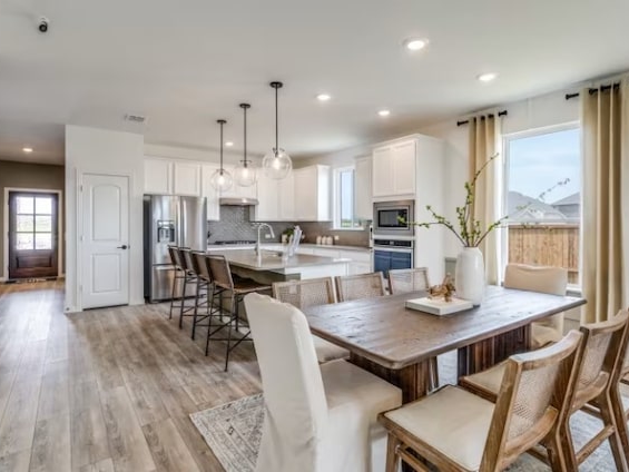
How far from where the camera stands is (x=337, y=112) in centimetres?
458

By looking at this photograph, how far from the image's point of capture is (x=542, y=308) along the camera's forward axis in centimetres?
222

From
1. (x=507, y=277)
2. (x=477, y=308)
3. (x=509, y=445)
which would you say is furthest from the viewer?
(x=507, y=277)

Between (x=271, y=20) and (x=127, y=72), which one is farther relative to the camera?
(x=127, y=72)

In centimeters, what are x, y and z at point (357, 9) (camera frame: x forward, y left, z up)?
(238, -28, 146)

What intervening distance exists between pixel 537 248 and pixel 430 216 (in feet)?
4.08

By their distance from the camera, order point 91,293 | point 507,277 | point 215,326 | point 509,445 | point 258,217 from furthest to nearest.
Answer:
point 258,217 > point 91,293 > point 215,326 > point 507,277 > point 509,445

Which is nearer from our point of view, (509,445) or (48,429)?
(509,445)

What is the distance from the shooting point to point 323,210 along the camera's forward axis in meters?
6.88

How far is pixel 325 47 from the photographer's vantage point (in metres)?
2.89

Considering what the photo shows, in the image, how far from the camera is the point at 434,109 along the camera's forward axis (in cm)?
445

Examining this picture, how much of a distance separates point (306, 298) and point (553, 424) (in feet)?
4.87

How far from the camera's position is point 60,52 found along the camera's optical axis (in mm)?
3012

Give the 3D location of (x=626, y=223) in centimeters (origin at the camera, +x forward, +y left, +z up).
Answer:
(326, -279, 11)

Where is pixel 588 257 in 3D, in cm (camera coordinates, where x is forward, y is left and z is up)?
(349, -262, -21)

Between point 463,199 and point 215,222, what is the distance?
4.48 metres

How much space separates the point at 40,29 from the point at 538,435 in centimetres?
375

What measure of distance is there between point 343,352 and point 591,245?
2780mm

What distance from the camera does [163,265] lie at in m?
5.82

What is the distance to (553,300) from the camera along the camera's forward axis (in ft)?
8.09

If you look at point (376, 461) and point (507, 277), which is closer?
point (376, 461)

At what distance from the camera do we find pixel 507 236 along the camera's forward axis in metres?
4.33

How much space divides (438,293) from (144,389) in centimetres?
231
